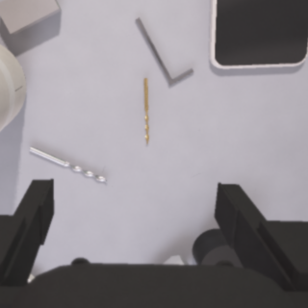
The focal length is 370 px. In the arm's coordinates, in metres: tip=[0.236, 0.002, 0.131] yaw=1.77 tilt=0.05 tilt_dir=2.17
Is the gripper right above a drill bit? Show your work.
Drill bit: pixel (146, 107)
Spot straight below the gripper: (118, 126)
Error right in the image ≈ 0.021 m
Error up in the image ≈ 0.016 m
Image right, in the arm's axes = (cos(yaw), sin(yaw)) = (cos(1.77), sin(1.77)) = (-0.198, 0.980)
Image up, in the arm's axes = (-sin(yaw), cos(yaw)) = (-0.980, -0.198)
Move = error right · image right + error up · image up = 0.021 · (-0.198, 0.980) + 0.016 · (-0.980, -0.198) = (-0.020, 0.017) m
Goal = tip + move = (0.236, 0.002) + (-0.020, 0.017) = (0.216, 0.019) m
Distance to move = √((-0.020)² + 0.017²) = 0.026 m
Lined up (within 0.02 m)? 0.026 ≥ 0.02, so no
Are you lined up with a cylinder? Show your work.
Cylinder: pixel (214, 248)
Spot straight below the gripper: (118, 126)
Error right in the image ≈ 0.076 m
Error up in the image ≈ -0.090 m
Image right, in the arm's axes = (cos(yaw), sin(yaw)) = (cos(1.77), sin(1.77)) = (-0.198, 0.980)
Image up, in the arm's axes = (-sin(yaw), cos(yaw)) = (-0.980, -0.198)
Move = error right · image right + error up · image up = 0.076 · (-0.198, 0.980) + (-0.090) · (-0.980, -0.198) = (0.073, 0.092) m
Goal = tip + move = (0.236, 0.002) + (0.073, 0.092) = (0.309, 0.094) m
Distance to move = √(0.073² + 0.092²) = 0.117 m
Lined up (within 0.02 m)? 0.117 ≥ 0.02, so no
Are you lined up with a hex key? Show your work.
Hex key: pixel (158, 57)
Spot straight below the gripper: (118, 126)
Error right in the image ≈ 0.027 m
Error up in the image ≈ 0.054 m
Image right, in the arm's axes = (cos(yaw), sin(yaw)) = (cos(1.77), sin(1.77)) = (-0.198, 0.980)
Image up, in the arm's axes = (-sin(yaw), cos(yaw)) = (-0.980, -0.198)
Move = error right · image right + error up · image up = 0.027 · (-0.198, 0.980) + 0.054 · (-0.980, -0.198) = (-0.058, 0.016) m
Goal = tip + move = (0.236, 0.002) + (-0.058, 0.016) = (0.178, 0.018) m
Distance to move = √((-0.058)² + 0.016²) = 0.060 m
Lined up (within 0.02 m)? 0.060 ≥ 0.02, so no
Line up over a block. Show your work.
Block: pixel (28, 7)
Spot straight below the gripper: (118, 126)
Error right in the image ≈ -0.063 m
Error up in the image ≈ 0.084 m
Image right, in the arm's axes = (cos(yaw), sin(yaw)) = (cos(1.77), sin(1.77)) = (-0.198, 0.980)
Image up, in the arm's axes = (-sin(yaw), cos(yaw)) = (-0.980, -0.198)
Move = error right · image right + error up · image up = -0.063 · (-0.198, 0.980) + 0.084 · (-0.980, -0.198) = (-0.070, -0.078) m
Goal = tip + move = (0.236, 0.002) + (-0.070, -0.078) = (0.166, -0.076) m
Distance to move = √((-0.070)² + (-0.078)²) = 0.105 m
Lined up before the move (within 0.02 m)? 0.105 ≥ 0.02, so no
